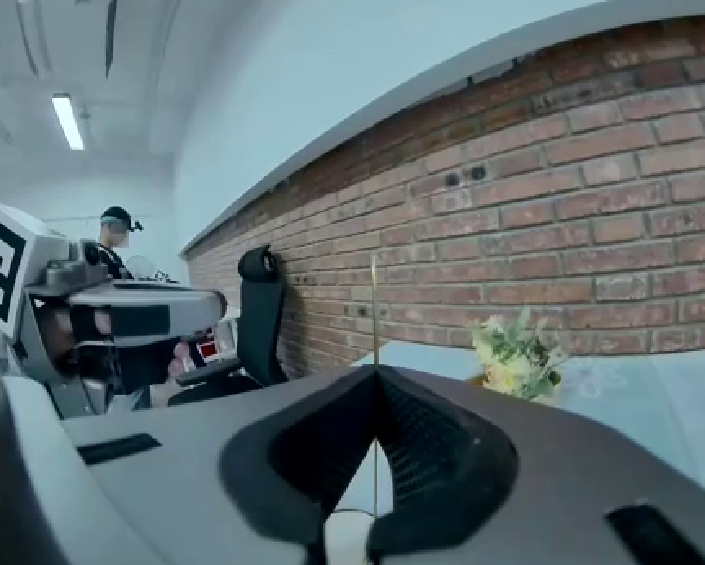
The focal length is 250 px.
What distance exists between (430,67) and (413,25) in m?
0.140

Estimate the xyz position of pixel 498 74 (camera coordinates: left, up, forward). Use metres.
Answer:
(-0.329, 0.474, 0.383)

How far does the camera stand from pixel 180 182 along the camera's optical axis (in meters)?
2.573

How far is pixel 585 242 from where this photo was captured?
361 millimetres

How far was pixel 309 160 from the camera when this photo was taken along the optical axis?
0.852 meters

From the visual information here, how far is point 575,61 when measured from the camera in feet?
0.849

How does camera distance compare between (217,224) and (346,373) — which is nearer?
(346,373)

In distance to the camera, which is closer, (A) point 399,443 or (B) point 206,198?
(A) point 399,443

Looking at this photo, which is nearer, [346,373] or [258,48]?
[346,373]

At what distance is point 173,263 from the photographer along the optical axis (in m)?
3.292

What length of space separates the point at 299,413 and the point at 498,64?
0.690 metres

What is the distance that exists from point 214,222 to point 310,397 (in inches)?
76.72

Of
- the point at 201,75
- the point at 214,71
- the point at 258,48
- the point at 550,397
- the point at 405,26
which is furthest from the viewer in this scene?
the point at 201,75

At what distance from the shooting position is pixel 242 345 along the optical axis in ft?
4.268

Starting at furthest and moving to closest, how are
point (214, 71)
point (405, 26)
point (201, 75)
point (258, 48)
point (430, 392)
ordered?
point (201, 75), point (214, 71), point (258, 48), point (405, 26), point (430, 392)

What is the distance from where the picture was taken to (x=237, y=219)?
1.613m

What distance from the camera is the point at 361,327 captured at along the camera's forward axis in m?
0.884

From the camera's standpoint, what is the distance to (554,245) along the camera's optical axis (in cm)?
40.8

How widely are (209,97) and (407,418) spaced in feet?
8.033

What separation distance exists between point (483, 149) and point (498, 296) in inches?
13.78

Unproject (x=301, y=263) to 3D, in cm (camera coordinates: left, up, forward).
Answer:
(23.0, 8.1, 110.0)

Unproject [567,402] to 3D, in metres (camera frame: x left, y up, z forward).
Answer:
(-0.349, -0.219, 0.313)

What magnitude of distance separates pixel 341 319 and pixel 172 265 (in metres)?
3.516
